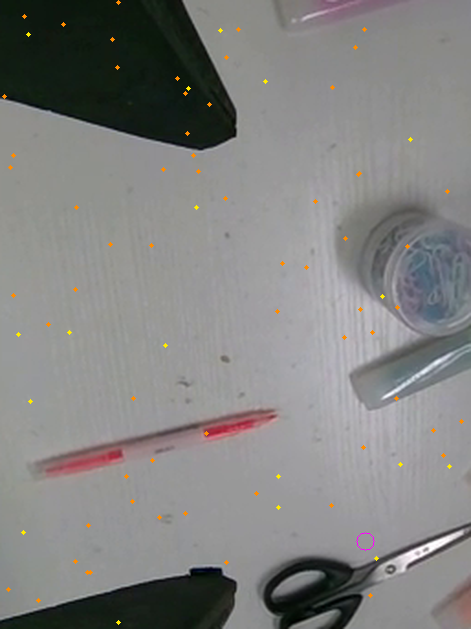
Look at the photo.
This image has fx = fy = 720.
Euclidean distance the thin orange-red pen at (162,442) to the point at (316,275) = 131 mm
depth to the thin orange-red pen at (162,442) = 417 mm
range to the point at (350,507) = 450 mm
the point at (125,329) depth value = 404 mm
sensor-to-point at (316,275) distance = 408 mm
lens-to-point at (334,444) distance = 437 mm
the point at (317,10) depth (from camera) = 365 mm
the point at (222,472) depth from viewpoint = 433 mm
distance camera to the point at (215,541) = 445 mm
